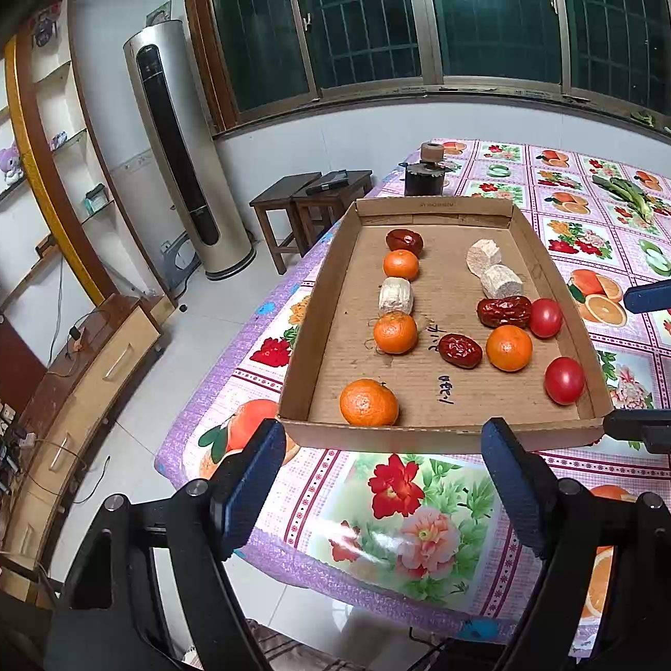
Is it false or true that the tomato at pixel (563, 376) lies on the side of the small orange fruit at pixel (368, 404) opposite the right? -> False
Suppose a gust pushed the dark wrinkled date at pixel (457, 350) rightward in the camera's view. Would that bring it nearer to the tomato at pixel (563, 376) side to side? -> Yes
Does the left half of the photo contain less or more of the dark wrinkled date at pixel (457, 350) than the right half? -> Less
